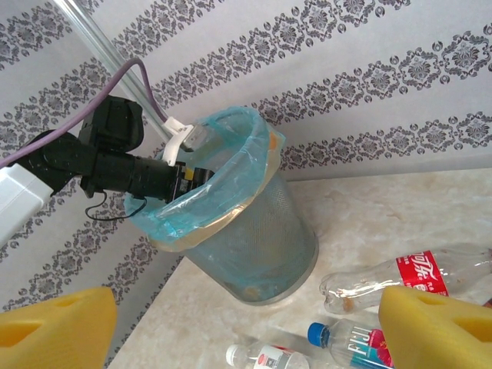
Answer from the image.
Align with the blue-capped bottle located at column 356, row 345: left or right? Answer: Compared with the jaws, the blue-capped bottle located at column 356, row 345 is off to the right.
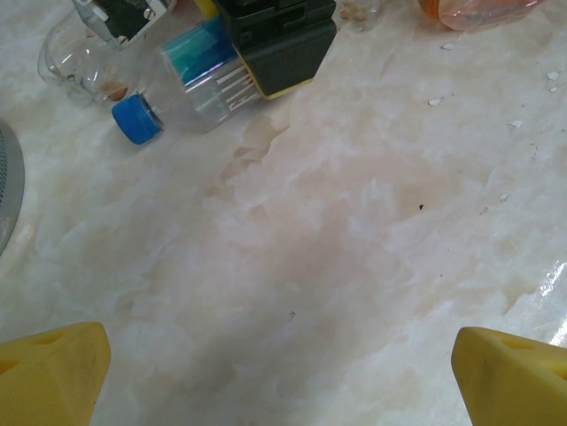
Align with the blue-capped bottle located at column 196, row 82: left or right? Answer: Compared with the jaws, the blue-capped bottle located at column 196, row 82 is off to the left.
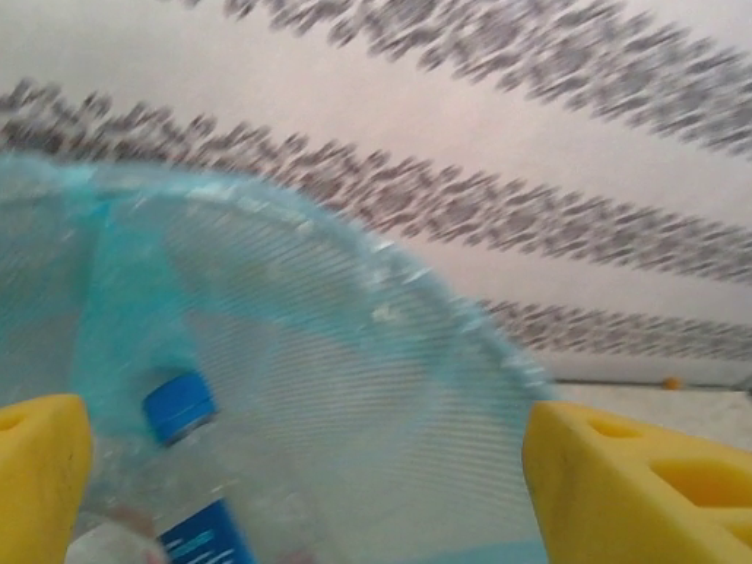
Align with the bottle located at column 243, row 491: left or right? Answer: Compared with the jaws, the bottle located at column 243, row 491 is off to the left.
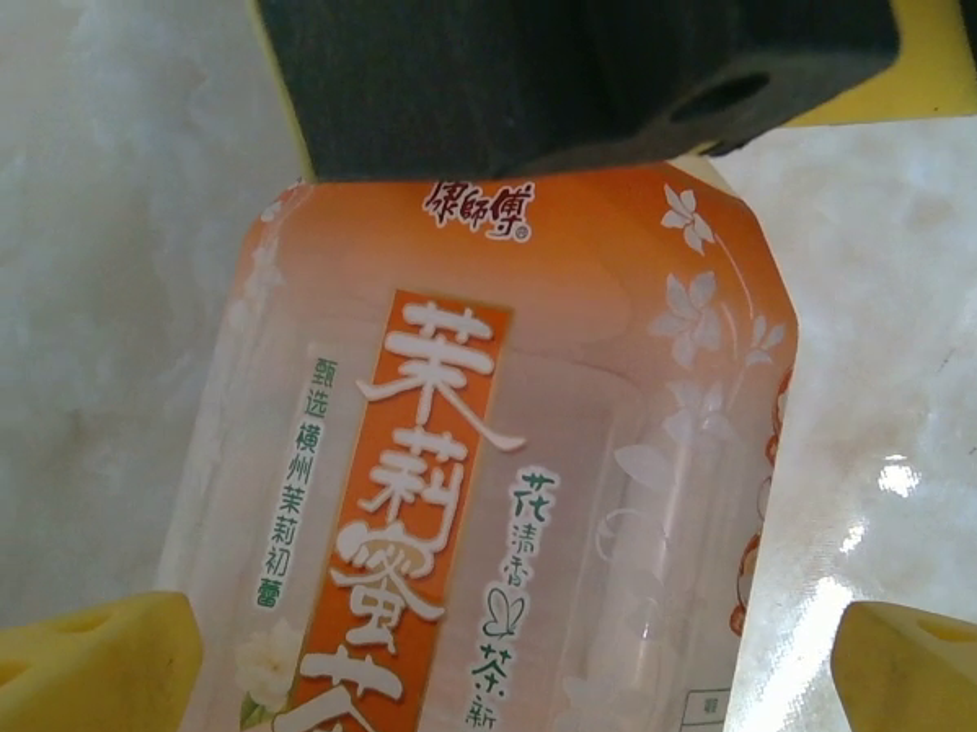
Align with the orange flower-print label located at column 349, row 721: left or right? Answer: Compared with the jaws, the orange flower-print label located at column 349, row 721 is off to the left.
